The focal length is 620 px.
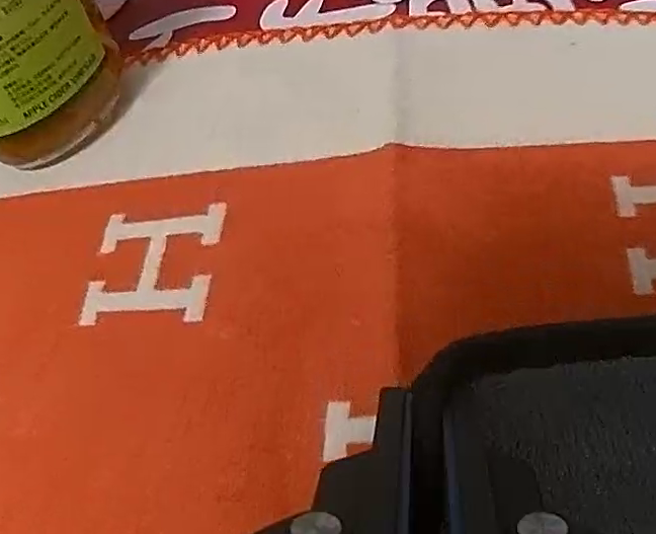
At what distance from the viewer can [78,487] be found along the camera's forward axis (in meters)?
0.165

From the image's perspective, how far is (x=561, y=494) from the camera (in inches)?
5.14

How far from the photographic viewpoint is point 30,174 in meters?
0.241

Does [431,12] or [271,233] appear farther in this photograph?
[431,12]

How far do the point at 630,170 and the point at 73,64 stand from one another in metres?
0.205

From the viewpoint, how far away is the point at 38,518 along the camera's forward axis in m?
0.162

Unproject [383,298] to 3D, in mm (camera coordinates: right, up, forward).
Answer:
(16, -9, 179)

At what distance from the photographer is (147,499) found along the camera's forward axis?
0.526 ft

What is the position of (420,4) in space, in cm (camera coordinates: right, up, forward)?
(3.8, 11.5, 25.4)

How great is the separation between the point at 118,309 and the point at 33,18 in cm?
10.6

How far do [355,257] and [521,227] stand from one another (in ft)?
0.169

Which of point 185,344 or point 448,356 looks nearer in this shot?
point 448,356

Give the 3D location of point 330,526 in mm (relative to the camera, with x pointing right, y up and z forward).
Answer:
(0, -34, 77)

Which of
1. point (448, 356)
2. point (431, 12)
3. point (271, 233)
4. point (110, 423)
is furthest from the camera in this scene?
point (431, 12)

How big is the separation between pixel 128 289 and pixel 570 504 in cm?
14.8

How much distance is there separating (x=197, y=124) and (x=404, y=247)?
102 mm

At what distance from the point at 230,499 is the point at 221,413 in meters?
0.025

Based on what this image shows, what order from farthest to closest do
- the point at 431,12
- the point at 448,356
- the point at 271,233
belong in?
the point at 431,12, the point at 271,233, the point at 448,356

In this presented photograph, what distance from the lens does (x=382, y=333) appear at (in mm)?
174

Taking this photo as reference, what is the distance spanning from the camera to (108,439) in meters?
0.172

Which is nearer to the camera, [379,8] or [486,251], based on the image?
[486,251]

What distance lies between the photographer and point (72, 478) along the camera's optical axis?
0.167 metres

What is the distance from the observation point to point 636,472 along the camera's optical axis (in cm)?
12.9
